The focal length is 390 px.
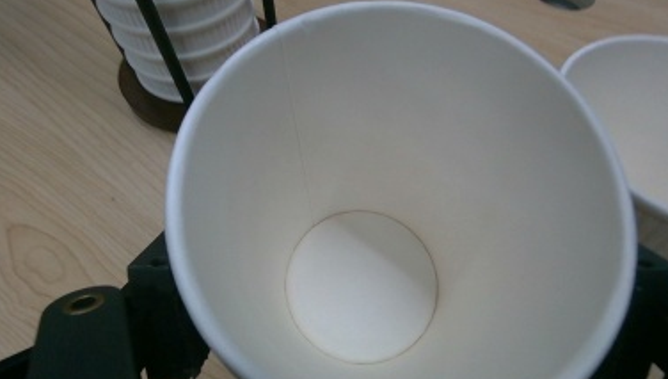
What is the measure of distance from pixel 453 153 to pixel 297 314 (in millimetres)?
70

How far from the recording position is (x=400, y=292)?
128mm

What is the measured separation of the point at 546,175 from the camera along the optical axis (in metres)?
0.077

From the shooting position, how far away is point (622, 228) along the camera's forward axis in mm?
60

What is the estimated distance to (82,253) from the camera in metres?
0.191

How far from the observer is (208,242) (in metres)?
0.068

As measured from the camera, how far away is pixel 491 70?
7.8 centimetres

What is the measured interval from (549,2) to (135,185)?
331 millimetres

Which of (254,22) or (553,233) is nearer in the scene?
(553,233)

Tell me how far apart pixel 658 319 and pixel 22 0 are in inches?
16.49

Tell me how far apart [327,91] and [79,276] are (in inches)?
6.48

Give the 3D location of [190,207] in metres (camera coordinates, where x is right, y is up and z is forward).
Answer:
(-0.024, -0.003, 0.064)

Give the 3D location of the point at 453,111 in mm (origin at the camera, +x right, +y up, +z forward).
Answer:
(28, 18, 89)

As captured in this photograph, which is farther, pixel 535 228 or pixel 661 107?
pixel 661 107

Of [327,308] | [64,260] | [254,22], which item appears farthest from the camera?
[254,22]

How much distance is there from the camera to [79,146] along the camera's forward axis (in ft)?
0.742

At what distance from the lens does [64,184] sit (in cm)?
21.2

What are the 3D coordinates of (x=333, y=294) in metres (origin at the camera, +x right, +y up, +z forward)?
(0.000, -0.035, 0.128)

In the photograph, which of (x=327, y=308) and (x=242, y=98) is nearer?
(x=242, y=98)

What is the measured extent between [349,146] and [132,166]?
163 mm

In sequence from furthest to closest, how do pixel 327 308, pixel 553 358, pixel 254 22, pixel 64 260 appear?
pixel 254 22 > pixel 64 260 > pixel 327 308 > pixel 553 358

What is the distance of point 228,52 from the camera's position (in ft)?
0.685
